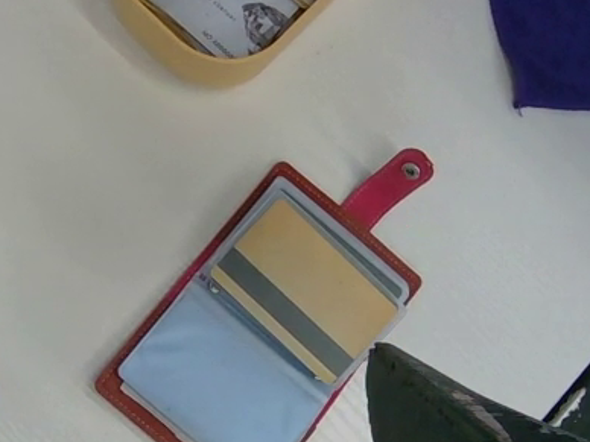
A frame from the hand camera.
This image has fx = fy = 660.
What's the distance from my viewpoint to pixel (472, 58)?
about 416 mm
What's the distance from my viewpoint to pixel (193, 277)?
about 333 mm
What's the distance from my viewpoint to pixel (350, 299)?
about 343 mm
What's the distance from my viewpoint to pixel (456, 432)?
about 101 mm
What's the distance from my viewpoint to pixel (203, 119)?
about 358 mm
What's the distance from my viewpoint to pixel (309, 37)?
about 386 mm
